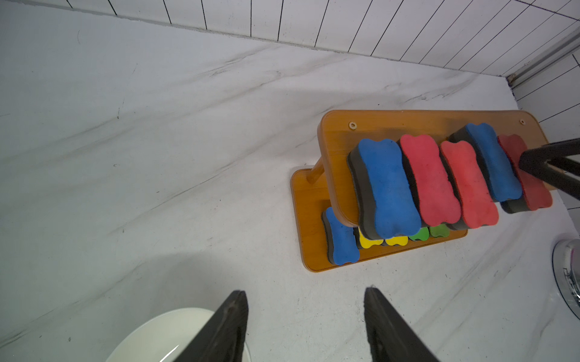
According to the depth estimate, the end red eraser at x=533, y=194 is 6.9 inches from the camera.
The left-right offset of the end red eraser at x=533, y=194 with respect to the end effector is 8.0 inches right.
